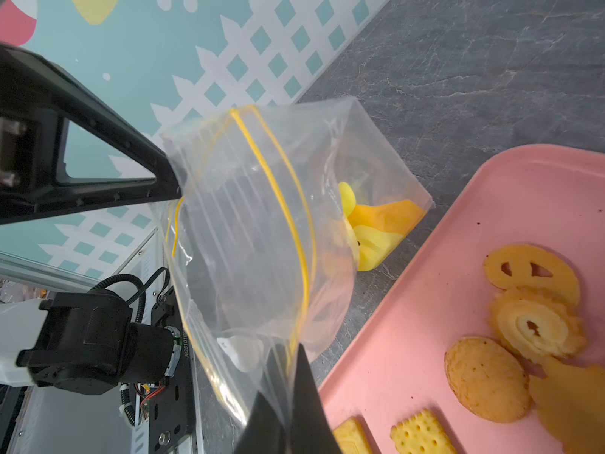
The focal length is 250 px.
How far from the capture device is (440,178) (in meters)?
0.241

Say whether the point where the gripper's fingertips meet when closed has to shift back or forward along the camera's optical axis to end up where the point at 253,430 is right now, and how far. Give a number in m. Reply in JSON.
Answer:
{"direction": "back", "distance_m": 0.033}

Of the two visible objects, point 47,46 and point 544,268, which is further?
point 47,46

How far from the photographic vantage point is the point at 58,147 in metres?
0.115

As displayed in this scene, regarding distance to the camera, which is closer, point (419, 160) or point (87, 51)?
point (419, 160)

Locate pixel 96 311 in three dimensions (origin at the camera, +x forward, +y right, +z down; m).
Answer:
(0.258, -0.217, 0.083)

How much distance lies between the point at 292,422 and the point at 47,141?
145mm

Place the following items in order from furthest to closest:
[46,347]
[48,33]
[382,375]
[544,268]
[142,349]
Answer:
[48,33] → [142,349] → [46,347] → [382,375] → [544,268]

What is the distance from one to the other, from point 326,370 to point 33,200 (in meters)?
0.225

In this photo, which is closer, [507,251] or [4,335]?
[507,251]

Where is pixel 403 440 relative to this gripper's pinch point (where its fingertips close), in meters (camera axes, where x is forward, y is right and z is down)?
(0.074, 0.069, 0.080)

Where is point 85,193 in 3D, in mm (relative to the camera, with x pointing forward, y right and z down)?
(119, -107, -15)

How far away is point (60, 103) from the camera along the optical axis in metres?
0.099

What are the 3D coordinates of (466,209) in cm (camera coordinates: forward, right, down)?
(21.4, 13.3, -1.4)

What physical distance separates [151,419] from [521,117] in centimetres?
49.1

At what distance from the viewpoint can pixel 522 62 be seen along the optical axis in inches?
9.53

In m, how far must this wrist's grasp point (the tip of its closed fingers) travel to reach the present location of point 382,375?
0.134

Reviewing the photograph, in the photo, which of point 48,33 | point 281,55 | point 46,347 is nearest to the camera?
point 46,347

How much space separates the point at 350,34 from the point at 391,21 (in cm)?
13.8

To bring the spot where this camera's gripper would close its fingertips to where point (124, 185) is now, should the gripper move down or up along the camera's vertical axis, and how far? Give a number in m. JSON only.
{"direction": "up", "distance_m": 0.069}

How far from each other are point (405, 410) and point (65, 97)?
254 millimetres

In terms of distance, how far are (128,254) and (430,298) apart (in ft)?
2.072

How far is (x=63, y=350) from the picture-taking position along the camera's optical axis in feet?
0.752

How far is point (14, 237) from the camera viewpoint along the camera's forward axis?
45.8 cm

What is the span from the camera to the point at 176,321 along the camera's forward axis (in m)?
0.367

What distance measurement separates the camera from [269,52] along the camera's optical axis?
45.9 centimetres

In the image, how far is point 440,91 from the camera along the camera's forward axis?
0.280 meters
